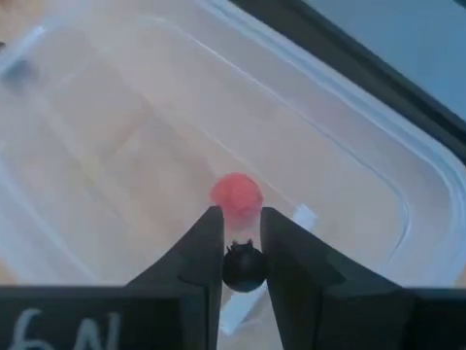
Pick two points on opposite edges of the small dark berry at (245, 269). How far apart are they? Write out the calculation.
Physical size ≈ 1.4 cm
Edges: (245, 243), (245, 292)
Size in pixels = 292 − 243 = 49 px
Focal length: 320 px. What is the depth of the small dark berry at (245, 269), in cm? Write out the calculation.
Distance = focal length × physical size / size in pixels = 320 × 1.4 / 49 = 9.1 cm
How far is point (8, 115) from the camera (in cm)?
20.7
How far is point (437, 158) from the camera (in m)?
0.180
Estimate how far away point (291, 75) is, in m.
0.205
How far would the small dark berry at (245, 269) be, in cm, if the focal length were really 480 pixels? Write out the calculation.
Distance = focal length × physical size / size in pixels = 480 × 1.4 / 49 = 13.7 cm
